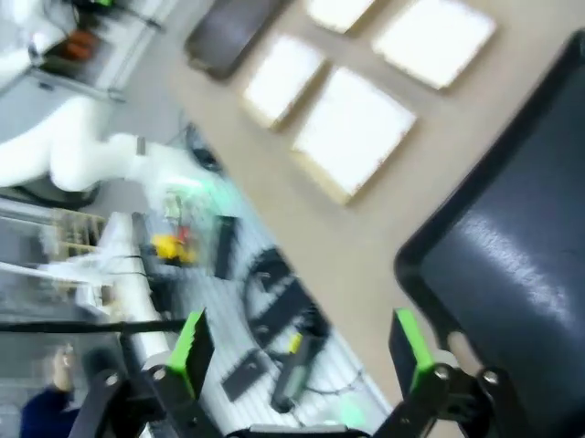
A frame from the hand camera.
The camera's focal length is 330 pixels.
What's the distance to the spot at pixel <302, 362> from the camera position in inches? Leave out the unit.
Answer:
22.1
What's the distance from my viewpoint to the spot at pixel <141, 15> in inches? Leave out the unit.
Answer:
117.7
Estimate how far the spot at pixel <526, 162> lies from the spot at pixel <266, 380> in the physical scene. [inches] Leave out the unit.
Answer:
24.3
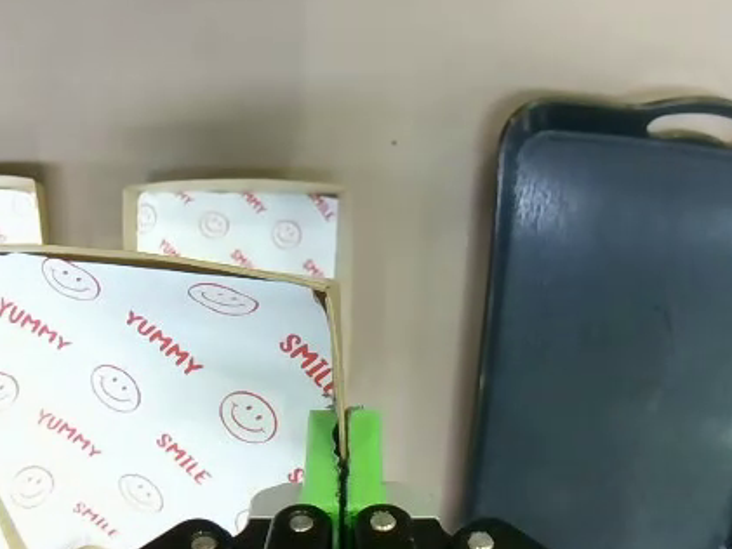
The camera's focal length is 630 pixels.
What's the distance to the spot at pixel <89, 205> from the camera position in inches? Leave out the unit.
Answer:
14.5
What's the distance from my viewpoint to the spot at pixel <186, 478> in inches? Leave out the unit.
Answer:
6.6
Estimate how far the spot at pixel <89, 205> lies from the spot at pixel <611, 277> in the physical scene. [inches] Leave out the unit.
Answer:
13.3
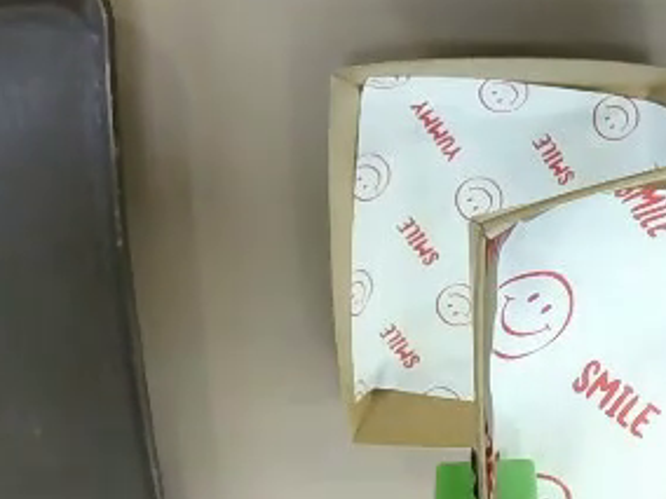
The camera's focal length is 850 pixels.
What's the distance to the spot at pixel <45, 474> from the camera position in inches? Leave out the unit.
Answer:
14.8
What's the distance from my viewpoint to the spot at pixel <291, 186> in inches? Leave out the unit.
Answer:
12.8
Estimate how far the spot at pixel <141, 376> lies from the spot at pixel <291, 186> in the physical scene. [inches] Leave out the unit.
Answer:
4.0
